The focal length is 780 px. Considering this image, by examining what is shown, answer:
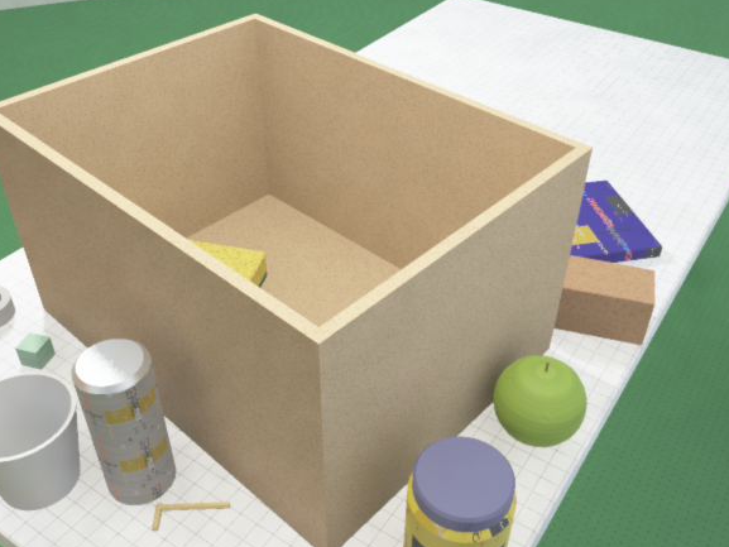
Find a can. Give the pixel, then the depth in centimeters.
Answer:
[125, 420], 54.4 centimeters

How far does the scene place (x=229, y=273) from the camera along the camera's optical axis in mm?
482

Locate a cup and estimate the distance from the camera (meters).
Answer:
(17,430), 0.628 meters

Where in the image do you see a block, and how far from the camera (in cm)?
[36,350], 70.8 cm

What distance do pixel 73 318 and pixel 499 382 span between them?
39.3 centimetres

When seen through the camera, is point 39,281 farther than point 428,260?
Yes

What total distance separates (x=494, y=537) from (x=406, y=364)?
12.4 centimetres

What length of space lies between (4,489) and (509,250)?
0.411 metres

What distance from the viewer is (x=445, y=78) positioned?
1.201 meters

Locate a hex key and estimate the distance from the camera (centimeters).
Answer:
(185, 507), 60.3 centimeters

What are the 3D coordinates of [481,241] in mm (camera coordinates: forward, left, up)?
(532, -81, 22)

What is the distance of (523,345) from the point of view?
2.252 ft

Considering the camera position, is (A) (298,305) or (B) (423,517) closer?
(B) (423,517)

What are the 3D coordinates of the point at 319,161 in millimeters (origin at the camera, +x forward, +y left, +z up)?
(842, 49, 122)

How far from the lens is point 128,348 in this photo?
0.552 m

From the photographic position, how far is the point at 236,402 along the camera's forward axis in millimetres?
553

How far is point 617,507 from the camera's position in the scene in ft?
5.164

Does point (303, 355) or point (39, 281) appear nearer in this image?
point (303, 355)

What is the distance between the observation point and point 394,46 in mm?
1297

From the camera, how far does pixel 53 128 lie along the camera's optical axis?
2.270ft

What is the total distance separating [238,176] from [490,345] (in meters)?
0.397
